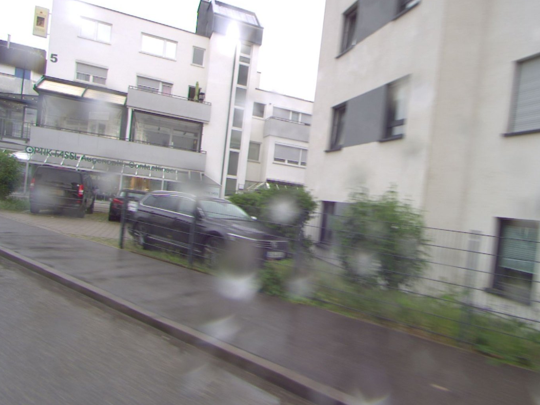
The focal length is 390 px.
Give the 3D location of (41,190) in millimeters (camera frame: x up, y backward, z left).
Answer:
(426, -16473, 8883)

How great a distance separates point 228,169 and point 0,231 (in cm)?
1978

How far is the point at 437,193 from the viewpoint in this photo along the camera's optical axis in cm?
750

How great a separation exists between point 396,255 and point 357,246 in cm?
63

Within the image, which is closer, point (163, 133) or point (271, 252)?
point (271, 252)

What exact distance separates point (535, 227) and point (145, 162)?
25.3m

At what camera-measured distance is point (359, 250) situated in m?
6.01

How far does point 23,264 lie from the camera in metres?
7.09

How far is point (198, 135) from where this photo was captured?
3104 centimetres

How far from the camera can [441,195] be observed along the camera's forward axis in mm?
7584

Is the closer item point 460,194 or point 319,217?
point 460,194

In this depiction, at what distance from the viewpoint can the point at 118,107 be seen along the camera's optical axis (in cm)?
2734

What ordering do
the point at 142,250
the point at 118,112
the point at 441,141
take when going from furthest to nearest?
the point at 118,112 > the point at 142,250 > the point at 441,141

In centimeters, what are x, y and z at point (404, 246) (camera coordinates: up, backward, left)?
(-66, -588, -211)

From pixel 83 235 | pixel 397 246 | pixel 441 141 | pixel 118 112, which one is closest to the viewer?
pixel 397 246

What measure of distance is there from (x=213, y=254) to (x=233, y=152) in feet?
74.5

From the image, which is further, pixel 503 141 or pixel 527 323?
pixel 503 141

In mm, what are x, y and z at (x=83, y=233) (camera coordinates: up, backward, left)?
(-912, -12574, 5596)

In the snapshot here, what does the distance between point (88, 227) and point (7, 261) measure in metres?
7.61

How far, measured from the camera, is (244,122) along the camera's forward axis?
98.8 feet

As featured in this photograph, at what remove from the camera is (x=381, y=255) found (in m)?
5.34

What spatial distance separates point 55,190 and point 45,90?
12.5 meters

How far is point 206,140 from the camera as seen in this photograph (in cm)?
2924
